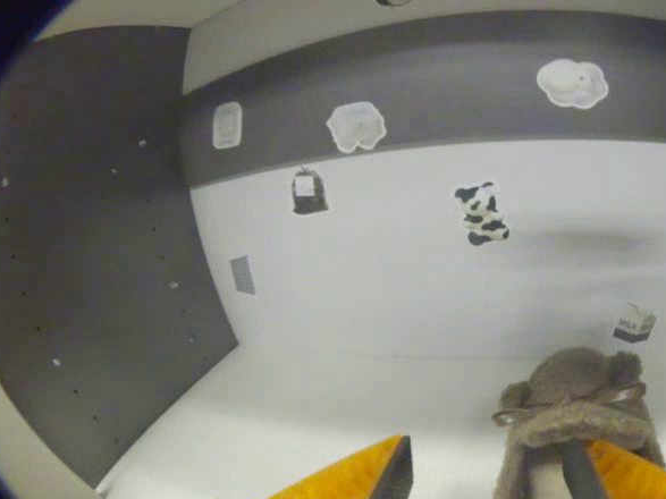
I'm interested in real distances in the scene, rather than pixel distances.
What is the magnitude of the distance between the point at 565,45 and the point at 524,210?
0.477 feet

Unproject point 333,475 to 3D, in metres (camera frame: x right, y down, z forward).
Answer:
(-0.008, 0.085, 0.105)

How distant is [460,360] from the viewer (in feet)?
0.966

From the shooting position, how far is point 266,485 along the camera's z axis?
206mm

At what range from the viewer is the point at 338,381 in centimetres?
31.1

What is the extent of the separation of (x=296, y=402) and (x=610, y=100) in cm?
36.4

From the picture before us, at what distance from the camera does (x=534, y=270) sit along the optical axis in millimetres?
241

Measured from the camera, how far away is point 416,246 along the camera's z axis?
0.922ft

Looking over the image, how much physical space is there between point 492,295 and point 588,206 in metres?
0.109

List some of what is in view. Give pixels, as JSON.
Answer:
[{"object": "brown fuzzy slipper", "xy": [539, 440]}]

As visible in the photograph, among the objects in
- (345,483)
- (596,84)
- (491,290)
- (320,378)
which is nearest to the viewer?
(345,483)

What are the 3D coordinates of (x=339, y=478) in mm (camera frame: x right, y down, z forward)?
(-6, 85, 103)

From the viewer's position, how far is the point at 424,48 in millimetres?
232

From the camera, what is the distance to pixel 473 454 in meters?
0.185

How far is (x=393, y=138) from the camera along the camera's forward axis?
0.865 ft

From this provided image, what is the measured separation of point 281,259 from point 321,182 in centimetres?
9.3

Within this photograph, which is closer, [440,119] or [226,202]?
[440,119]

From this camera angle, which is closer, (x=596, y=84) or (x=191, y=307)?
(x=596, y=84)
